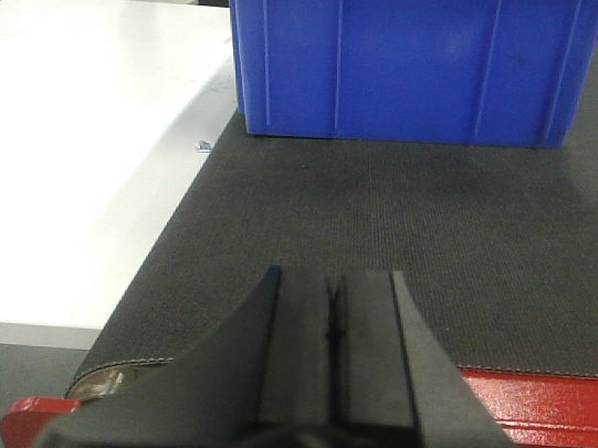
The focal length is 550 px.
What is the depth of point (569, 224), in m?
0.404
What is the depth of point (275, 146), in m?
0.521
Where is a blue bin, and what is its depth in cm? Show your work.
Position in the image: (419, 44)
Endpoints: (235, 47), (593, 47)
Size in the image = 593 - 235 = 358 px
Actual size ≈ 31.5 cm
Distance from the camera = focal length · actual size / size in the image = 550 · 31.5 / 358 = 48.4 cm
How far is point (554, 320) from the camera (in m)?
0.307
